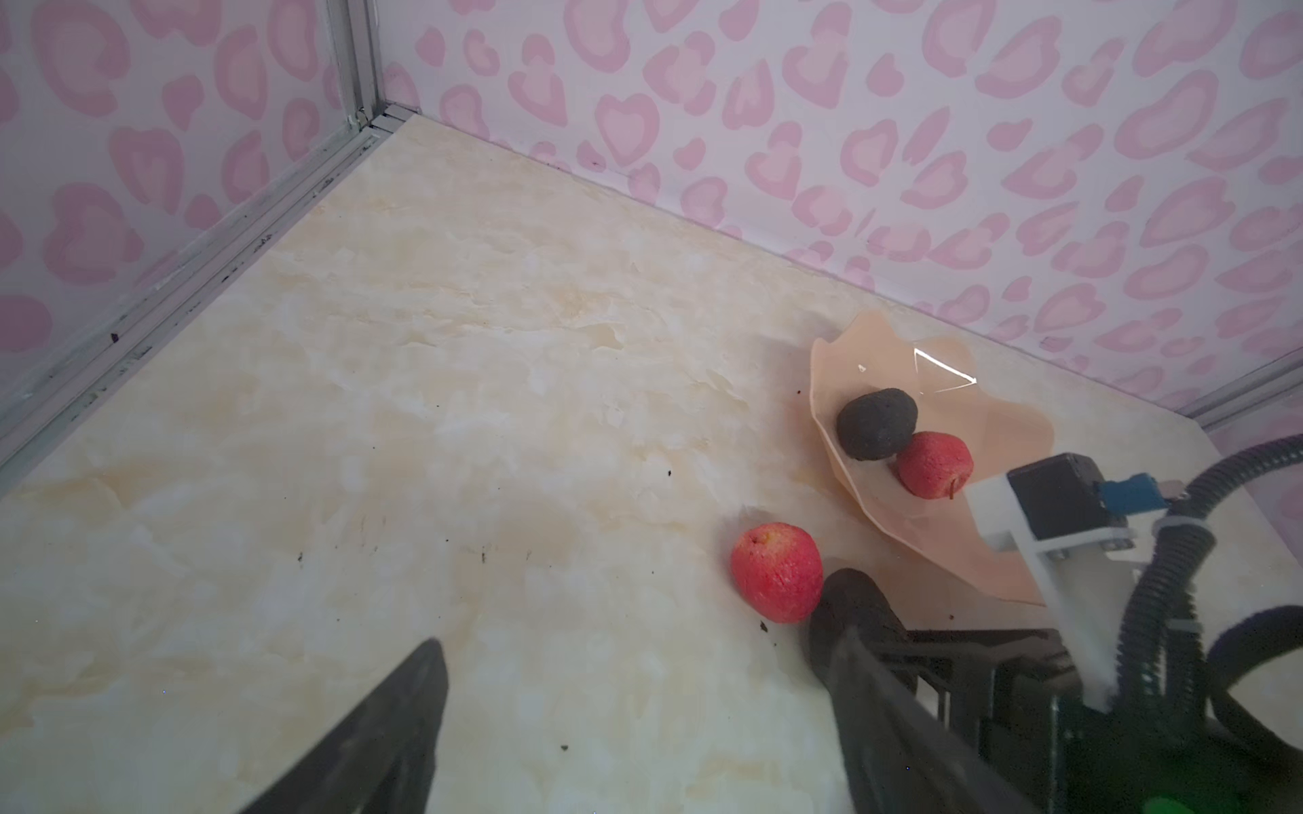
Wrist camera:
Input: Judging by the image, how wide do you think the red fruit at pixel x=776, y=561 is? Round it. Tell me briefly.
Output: Something like 5 cm.
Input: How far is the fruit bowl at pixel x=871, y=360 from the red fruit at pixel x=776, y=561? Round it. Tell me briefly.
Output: Looks like 27 cm.
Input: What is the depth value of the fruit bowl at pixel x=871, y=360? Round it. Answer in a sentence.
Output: The fruit bowl at pixel x=871, y=360 sits about 45 cm away.
